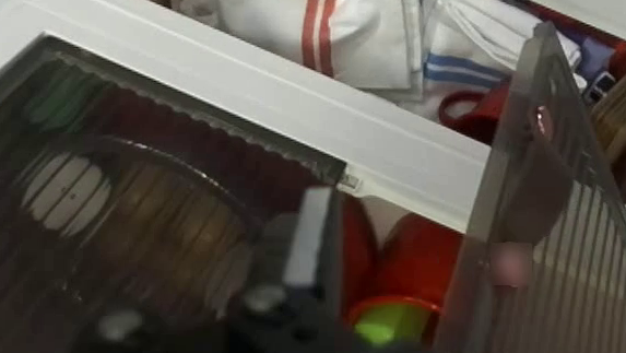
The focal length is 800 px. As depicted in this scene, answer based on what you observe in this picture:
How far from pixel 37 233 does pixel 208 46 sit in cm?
15.2

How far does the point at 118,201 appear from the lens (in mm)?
428

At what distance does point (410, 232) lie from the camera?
1.614 feet

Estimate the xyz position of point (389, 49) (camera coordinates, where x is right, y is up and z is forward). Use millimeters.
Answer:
(65, 107, 666)

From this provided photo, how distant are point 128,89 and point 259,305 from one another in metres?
0.373

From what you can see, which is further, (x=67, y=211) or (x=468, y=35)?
(x=468, y=35)

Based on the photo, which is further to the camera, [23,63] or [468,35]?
[468,35]

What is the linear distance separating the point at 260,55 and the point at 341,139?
0.079 m

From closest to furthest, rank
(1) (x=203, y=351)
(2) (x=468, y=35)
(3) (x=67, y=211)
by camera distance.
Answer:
(1) (x=203, y=351)
(3) (x=67, y=211)
(2) (x=468, y=35)

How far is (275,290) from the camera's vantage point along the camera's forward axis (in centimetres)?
12.1

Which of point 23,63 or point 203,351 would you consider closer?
point 203,351

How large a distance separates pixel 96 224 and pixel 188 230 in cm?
4.4

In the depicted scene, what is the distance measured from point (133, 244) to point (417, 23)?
0.337 m

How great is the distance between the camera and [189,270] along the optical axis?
1.344 feet

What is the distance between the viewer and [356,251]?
507 millimetres

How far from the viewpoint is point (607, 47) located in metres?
0.632

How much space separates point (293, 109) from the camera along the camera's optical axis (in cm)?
46.8

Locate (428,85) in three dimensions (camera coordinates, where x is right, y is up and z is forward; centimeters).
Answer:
(10.2, 8.0, 69.7)

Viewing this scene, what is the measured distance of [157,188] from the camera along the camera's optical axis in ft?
1.433

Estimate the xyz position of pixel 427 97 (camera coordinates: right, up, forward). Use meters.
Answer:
(0.102, 0.070, 0.700)

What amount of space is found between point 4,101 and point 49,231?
3.37 inches

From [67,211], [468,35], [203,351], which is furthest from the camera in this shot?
[468,35]

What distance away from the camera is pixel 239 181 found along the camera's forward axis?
0.447 metres
